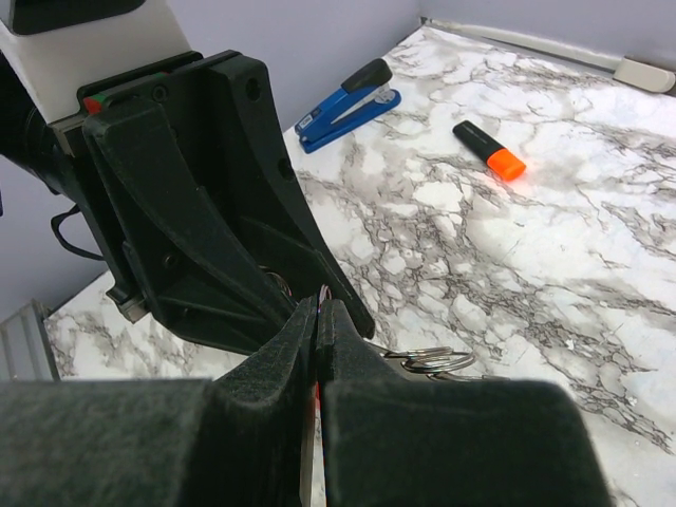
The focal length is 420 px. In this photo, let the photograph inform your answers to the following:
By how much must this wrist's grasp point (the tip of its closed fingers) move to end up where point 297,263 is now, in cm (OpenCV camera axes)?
(-1.1, -1.5, 2.9)

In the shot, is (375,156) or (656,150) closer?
(656,150)

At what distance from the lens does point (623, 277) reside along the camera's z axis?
0.35 m

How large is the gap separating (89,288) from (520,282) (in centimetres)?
52.2

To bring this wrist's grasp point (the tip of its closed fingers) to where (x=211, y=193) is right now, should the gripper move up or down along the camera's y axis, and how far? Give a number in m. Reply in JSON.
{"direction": "up", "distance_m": 0.044}

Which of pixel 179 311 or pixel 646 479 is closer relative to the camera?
pixel 179 311

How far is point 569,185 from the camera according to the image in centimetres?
41.9

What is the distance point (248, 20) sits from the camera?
534 mm

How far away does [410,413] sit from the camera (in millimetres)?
33

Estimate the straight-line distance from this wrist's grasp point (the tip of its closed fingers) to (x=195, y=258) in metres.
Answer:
0.05

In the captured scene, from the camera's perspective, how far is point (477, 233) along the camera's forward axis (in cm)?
41.8

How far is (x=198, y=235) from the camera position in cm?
14.1

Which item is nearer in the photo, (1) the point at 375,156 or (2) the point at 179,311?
(2) the point at 179,311

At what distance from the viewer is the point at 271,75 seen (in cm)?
59.1

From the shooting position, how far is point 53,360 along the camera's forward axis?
0.50 meters

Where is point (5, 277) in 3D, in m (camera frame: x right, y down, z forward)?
(-0.427, 0.028, 0.525)

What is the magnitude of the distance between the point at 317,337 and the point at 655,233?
38.7 centimetres

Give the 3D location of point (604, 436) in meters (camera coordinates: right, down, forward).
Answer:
(0.190, 0.130, 0.294)

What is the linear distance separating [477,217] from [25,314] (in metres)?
0.59

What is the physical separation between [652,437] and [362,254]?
0.924 ft

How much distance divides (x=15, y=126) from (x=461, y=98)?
49.0cm

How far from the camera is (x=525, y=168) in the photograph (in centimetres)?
43.3

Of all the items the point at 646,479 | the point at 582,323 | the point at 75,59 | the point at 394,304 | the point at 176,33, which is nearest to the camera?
the point at 75,59

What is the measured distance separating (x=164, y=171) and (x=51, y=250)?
52.4 centimetres

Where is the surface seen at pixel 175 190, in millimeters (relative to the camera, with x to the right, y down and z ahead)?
(-53, -21, 135)

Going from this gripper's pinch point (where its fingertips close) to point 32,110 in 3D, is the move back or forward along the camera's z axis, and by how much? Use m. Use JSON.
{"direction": "forward", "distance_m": 0.025}

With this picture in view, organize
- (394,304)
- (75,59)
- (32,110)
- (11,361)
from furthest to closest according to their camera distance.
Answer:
(11,361)
(394,304)
(32,110)
(75,59)
